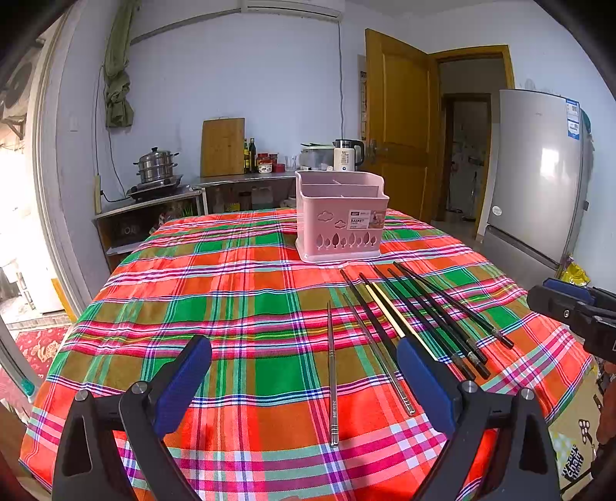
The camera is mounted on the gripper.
* **Euclidean distance the surface at <418, 201> to the surface at <231, 340>:** 6.9 feet.
* **viewer distance to the surface at <231, 340>:** 0.8 feet.
* **the surface at <425, 184> → the surface at <375, 88> length:** 3.2 feet.
* **the surface at <418, 201> distance to camera:** 6.3 feet.
* **less depth (the surface at <375, 88> vs the surface at <474, 111>):** The surface at <375, 88>.
* **spatial distance the surface at <257, 161> to the surface at <474, 111>:** 10.3 feet.
